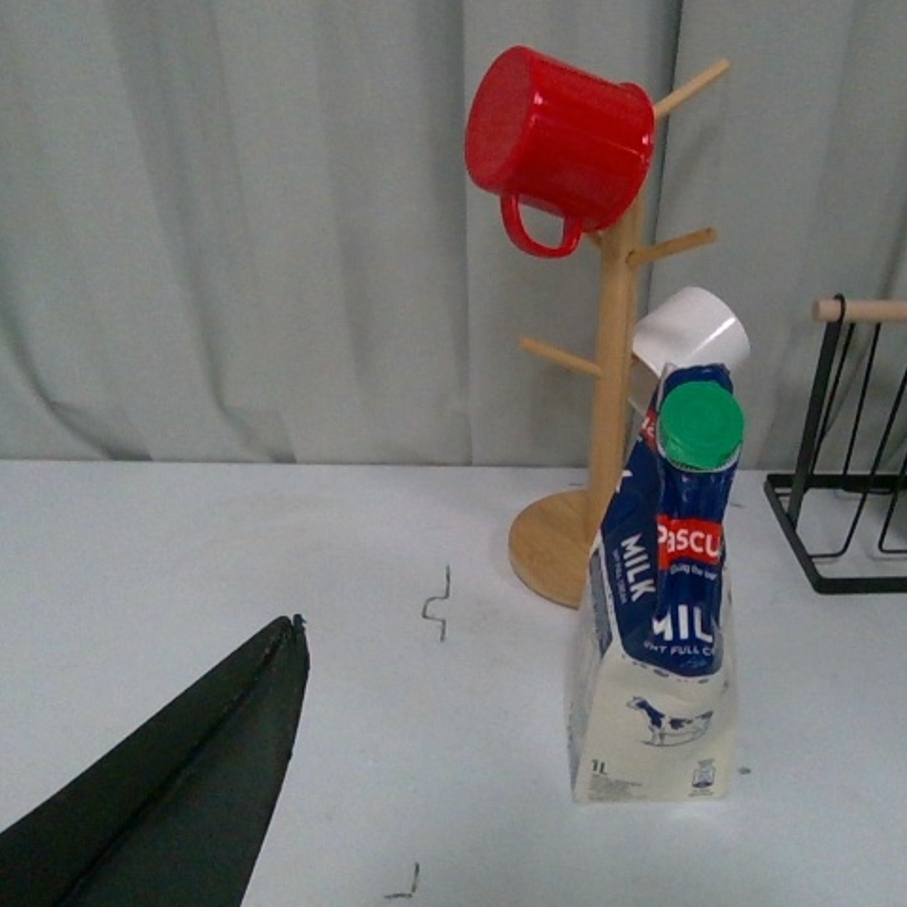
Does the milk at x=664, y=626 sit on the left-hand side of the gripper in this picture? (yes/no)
no

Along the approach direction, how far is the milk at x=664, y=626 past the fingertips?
about 133 millimetres

